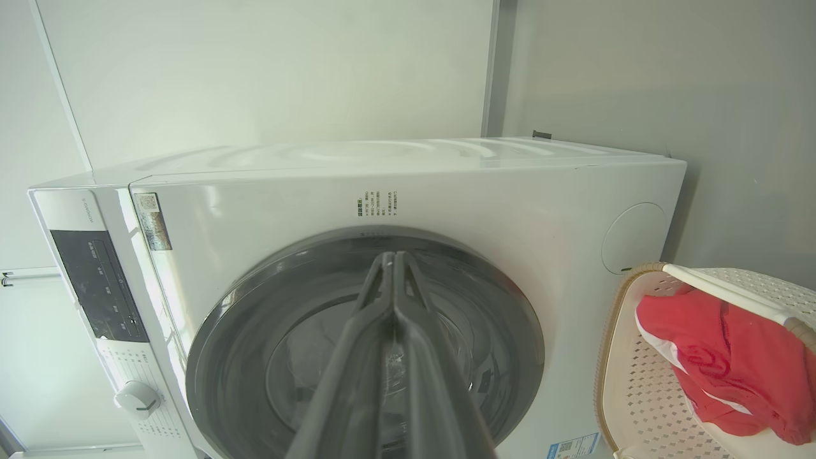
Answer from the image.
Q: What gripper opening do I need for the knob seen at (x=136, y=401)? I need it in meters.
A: 0.061 m
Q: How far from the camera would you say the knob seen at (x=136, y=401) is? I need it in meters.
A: 0.464 m
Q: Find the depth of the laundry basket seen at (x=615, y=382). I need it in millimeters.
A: 461 mm
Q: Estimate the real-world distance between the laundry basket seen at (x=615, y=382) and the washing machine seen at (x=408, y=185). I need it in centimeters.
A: 42.4 cm
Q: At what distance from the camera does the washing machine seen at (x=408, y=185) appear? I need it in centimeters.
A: 38.9 cm
